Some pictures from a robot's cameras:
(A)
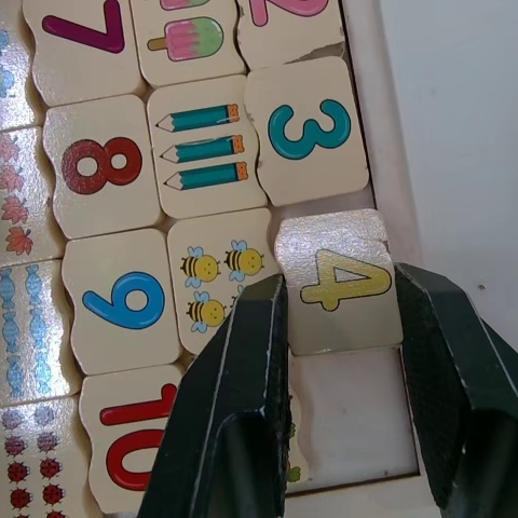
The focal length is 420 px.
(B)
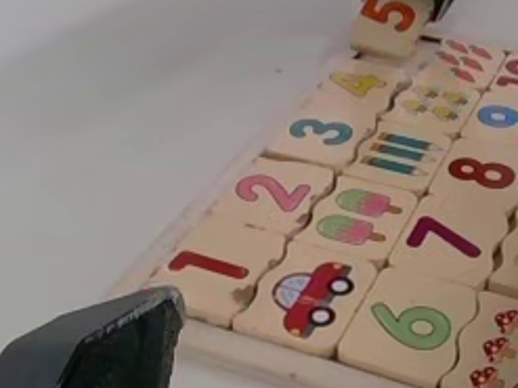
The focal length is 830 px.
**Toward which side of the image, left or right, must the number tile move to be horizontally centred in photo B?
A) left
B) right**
A

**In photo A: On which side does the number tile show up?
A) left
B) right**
A

